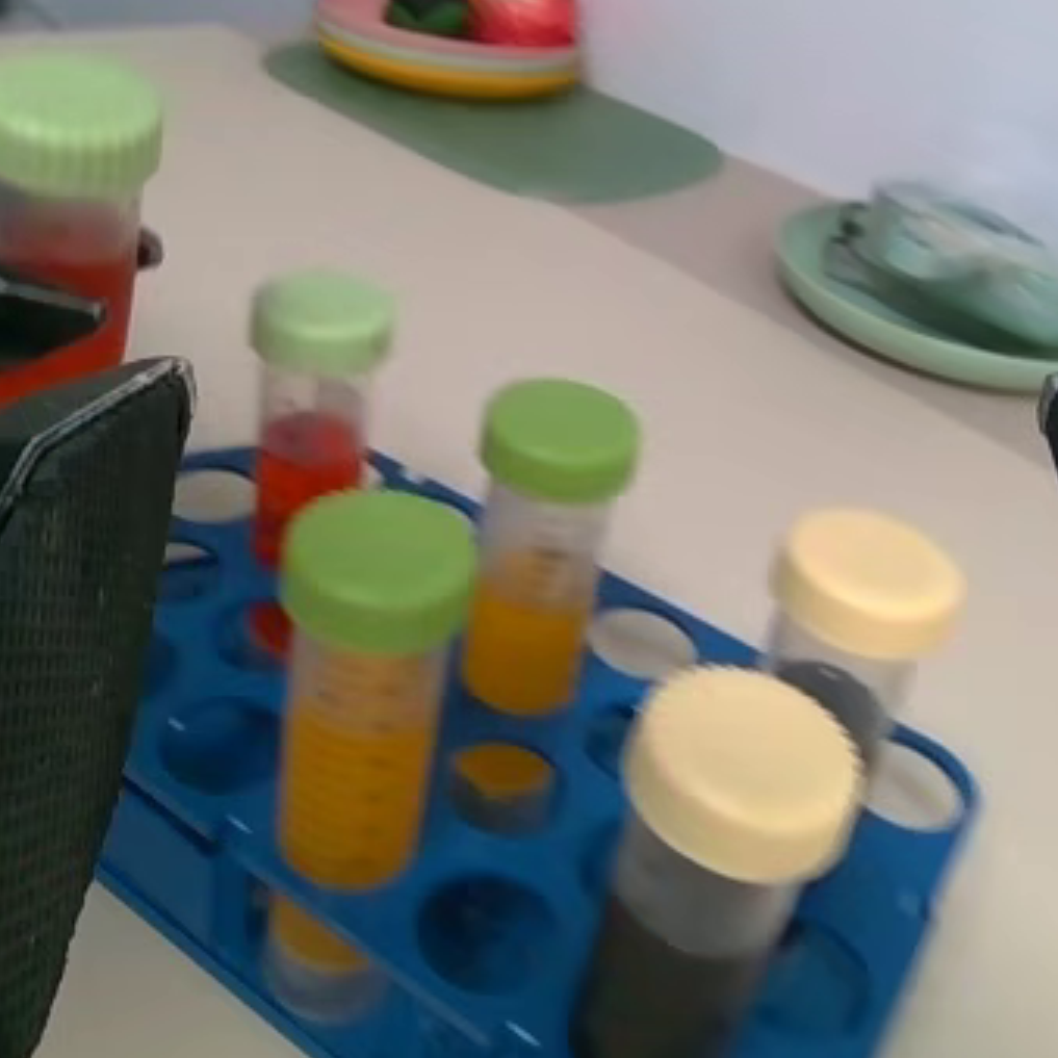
How wide do my fingers need to spread to hold the cream cap at 744,775? (in centimetres) Tell me briefly.
=> It measures about 3.5 cm.
What's the distance from my viewpoint to the cream cap at 744,775? (in centimetres) Tell me briefly.
=> The camera is 18.5 cm from the cream cap at 744,775.
